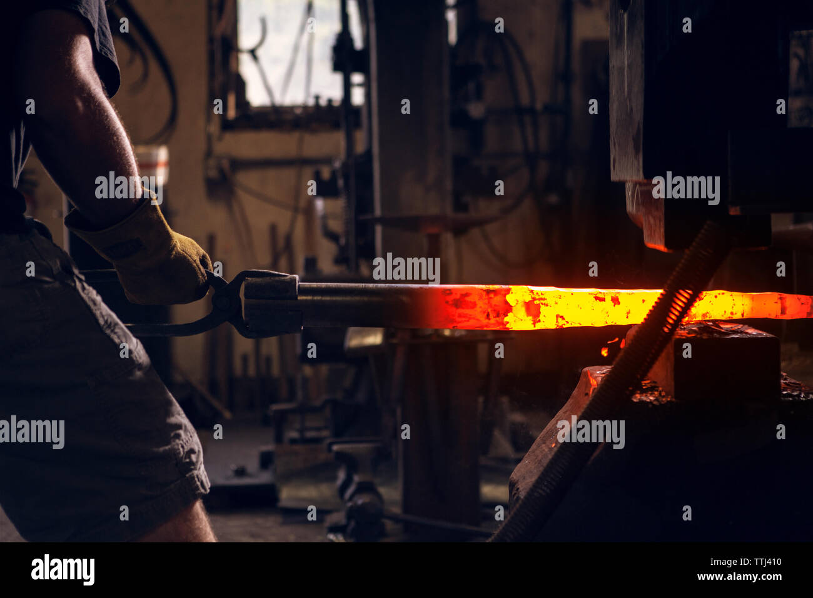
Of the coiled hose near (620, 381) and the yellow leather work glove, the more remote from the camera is the yellow leather work glove.
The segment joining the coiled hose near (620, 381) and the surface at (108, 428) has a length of 0.85m.
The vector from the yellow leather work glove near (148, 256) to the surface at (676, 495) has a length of 0.95m.
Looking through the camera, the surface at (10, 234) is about 1.97m away.
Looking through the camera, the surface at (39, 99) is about 1.93m away.
